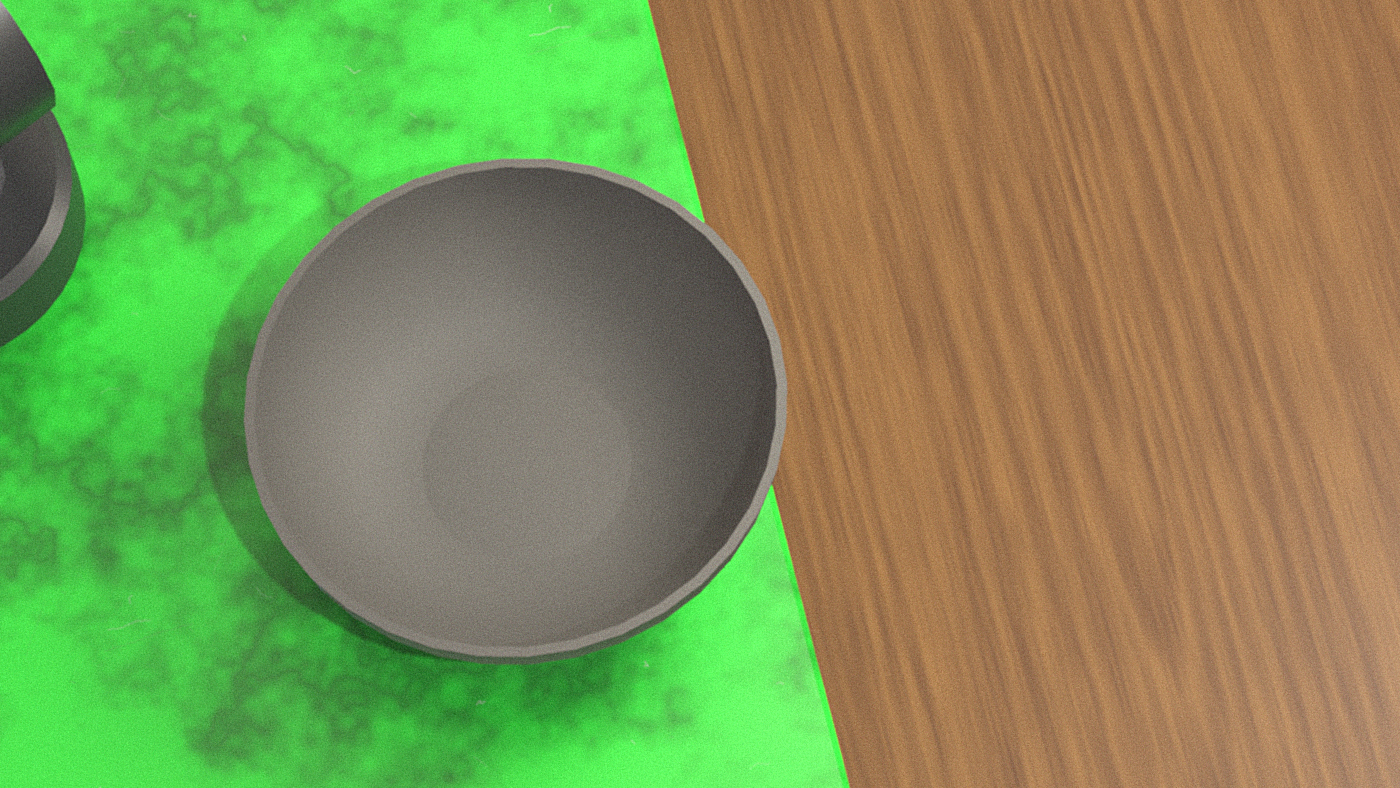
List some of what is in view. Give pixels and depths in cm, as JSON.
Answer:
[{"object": "bowl", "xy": [516, 410], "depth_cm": 145.6}]

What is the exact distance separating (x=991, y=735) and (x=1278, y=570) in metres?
0.17

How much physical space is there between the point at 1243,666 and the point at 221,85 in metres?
0.96

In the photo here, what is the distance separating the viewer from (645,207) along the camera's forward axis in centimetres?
143.6

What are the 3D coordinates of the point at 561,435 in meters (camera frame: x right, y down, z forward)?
(-0.042, 0.013, 1.452)

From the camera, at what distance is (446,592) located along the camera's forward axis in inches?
56.22

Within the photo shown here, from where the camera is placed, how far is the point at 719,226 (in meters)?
2.45

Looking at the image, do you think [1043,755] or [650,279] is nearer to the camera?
[650,279]

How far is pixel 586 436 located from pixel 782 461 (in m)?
0.95

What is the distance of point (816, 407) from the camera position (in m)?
2.40

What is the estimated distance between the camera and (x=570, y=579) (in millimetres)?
1432

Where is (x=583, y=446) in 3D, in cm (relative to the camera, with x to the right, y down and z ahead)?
(-3.5, 1.6, 145.0)

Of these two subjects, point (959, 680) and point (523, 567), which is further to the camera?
point (959, 680)

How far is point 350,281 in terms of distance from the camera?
4.739 feet

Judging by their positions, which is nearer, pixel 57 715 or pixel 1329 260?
pixel 57 715

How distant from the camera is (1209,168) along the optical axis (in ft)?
8.04

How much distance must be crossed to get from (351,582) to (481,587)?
4.3 centimetres

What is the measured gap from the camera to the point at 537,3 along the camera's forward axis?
4.975 ft
